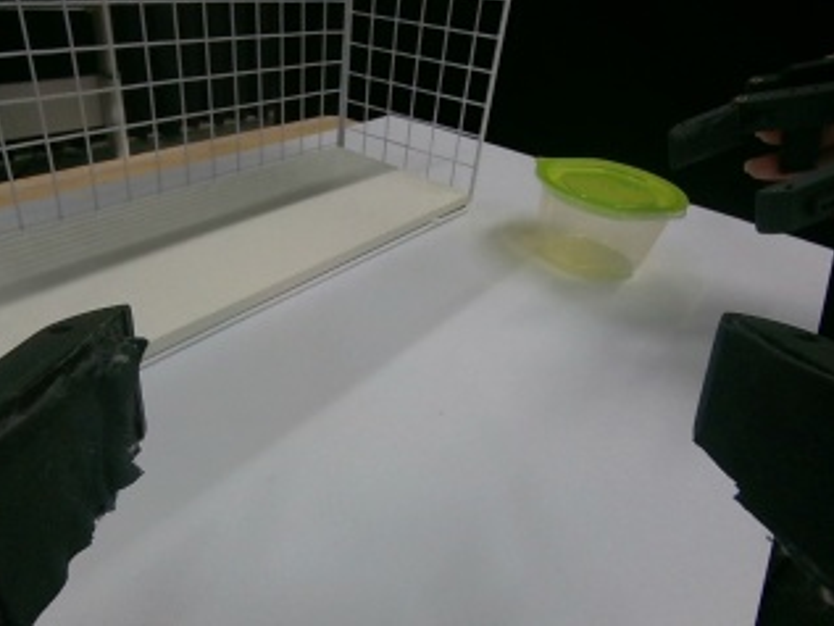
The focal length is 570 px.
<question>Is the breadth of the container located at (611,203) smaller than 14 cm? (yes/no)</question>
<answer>yes</answer>
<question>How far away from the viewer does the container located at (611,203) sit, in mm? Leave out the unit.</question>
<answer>373</answer>
